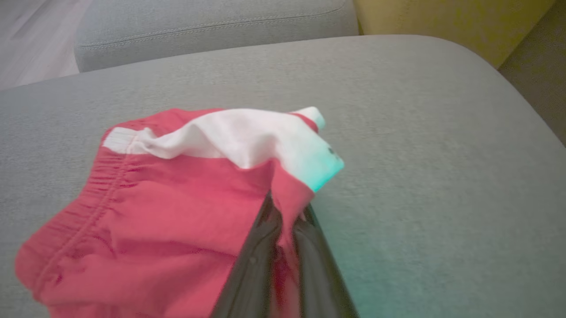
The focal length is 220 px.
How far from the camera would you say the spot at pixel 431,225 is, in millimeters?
about 147 mm
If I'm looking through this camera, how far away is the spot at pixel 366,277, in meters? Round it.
about 0.13 m
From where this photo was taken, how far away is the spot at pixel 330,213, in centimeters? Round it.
about 15 cm
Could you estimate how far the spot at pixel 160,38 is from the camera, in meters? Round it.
about 0.37 m
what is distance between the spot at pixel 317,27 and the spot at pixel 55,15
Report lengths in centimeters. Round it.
about 178 cm
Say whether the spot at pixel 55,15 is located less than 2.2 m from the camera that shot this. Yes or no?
yes
